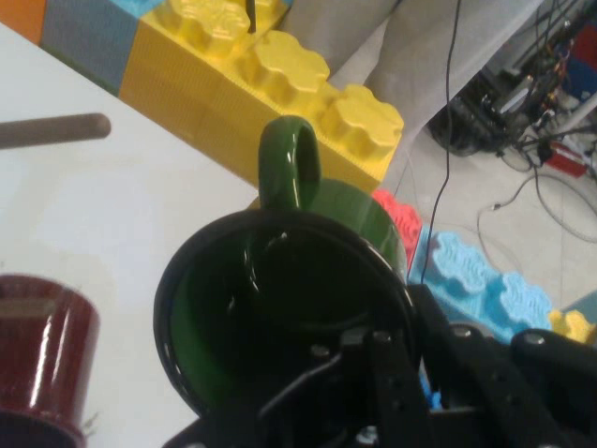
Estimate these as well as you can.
Prompt: The red mug at (41, 350) and the spot at pixel (583, 47): which of them is farther from the lens?
Response: the spot at pixel (583, 47)

Prompt: Say how much deeper the spot at pixel (508, 224) sits than the spot at pixel (461, 319). In metres, please.
Response: ~0.88 m

Prompt: Estimate the distance from the camera to the spot at pixel (22, 366). In metres, please.
Response: ~0.30 m

Prompt: From this vantage point, how far off is the spot at pixel (541, 260) (metres)?
Response: ~1.88 m

Prompt: Tell me the distance from the viewpoint to the spot at pixel (119, 317). In metres, please.
Response: ~0.48 m

Prompt: Estimate, in the real 3D scene, the distance from the spot at pixel (583, 47) to the red mug at (41, 350). In metres, please.
Response: ~2.46 m

Prompt: How much distance lies between the spot at pixel (541, 260) and the spot at pixel (119, 317), point to point (metres)?
Response: ~1.69 m

